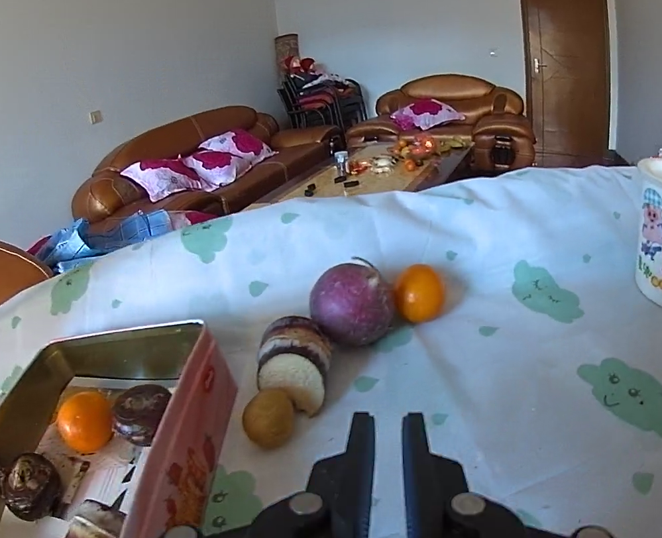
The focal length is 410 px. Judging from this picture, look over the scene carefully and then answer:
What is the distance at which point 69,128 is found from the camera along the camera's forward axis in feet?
7.15

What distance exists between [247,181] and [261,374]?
2441 mm

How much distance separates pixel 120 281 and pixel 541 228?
1.111ft

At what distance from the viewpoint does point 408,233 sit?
29.7 centimetres

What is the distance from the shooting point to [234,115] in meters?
3.30

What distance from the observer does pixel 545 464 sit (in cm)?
14.7

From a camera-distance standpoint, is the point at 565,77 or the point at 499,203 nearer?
the point at 499,203

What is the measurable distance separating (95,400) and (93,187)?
2.49m

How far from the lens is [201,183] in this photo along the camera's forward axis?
2.36 m

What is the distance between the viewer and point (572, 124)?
3503 mm

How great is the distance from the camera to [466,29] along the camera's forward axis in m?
3.42

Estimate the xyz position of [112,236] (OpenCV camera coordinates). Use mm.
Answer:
(-808, -142, 1341)

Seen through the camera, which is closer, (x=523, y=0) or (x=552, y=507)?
(x=552, y=507)

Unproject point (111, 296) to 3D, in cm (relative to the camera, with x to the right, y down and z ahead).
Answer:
(-17.9, 1.6, 29.6)

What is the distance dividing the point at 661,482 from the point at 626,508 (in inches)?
0.99

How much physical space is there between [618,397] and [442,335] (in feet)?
0.38

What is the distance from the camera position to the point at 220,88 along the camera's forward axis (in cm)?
342.8

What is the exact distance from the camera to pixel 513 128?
2.85 m

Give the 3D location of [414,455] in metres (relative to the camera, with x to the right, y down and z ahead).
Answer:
(0.021, 0.049, 0.096)

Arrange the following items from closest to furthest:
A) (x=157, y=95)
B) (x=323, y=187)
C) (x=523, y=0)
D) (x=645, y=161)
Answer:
(x=645, y=161), (x=323, y=187), (x=157, y=95), (x=523, y=0)

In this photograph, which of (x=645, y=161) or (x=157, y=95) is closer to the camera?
(x=645, y=161)

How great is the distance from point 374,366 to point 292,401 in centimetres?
5.6

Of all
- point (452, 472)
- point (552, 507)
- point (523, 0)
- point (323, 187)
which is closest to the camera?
point (452, 472)
